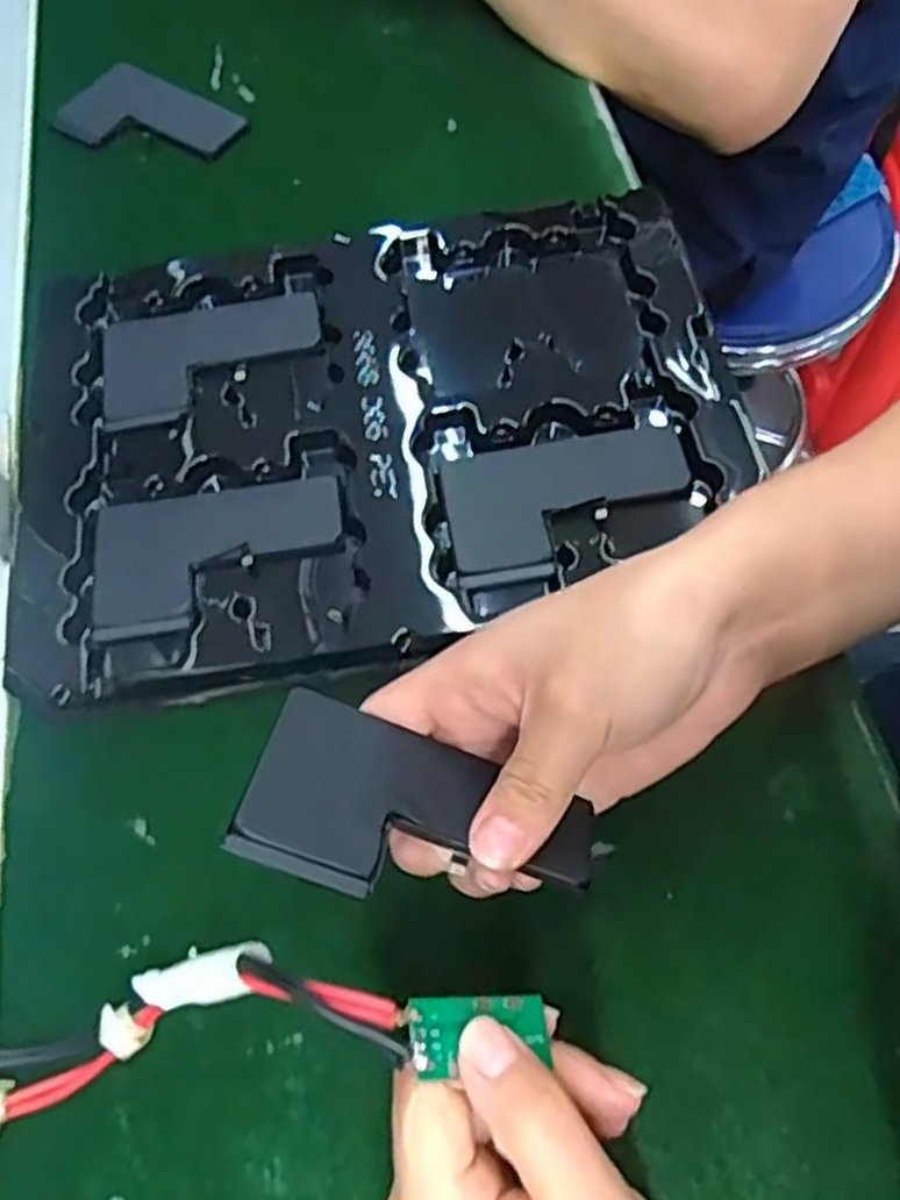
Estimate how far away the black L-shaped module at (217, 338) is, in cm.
38.8
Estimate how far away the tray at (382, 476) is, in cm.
36.2
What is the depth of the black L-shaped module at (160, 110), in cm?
46.7
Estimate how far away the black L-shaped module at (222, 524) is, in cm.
33.9
